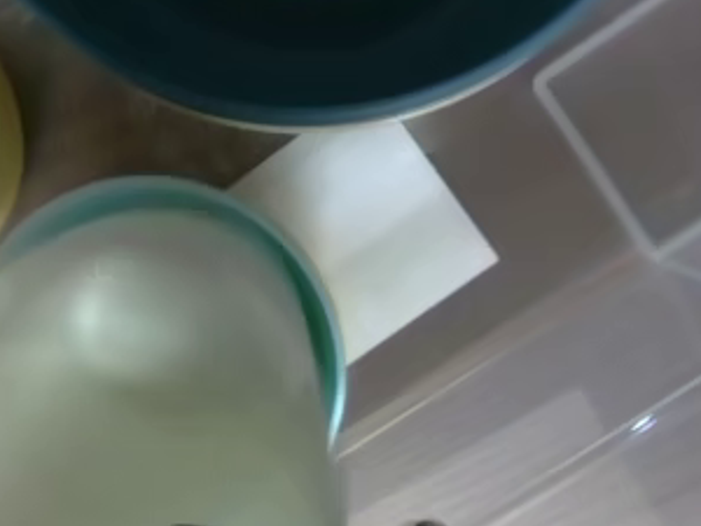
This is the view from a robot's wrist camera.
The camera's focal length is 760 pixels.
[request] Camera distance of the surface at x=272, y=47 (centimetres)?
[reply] ~21.4 centimetres
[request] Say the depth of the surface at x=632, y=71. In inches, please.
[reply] ~10.0 inches
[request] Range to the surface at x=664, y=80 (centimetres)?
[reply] ~25.3 centimetres
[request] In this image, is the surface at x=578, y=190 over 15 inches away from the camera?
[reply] nope
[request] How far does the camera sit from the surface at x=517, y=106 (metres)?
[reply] ~0.253 metres
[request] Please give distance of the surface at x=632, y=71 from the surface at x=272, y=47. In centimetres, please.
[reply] ~11.8 centimetres
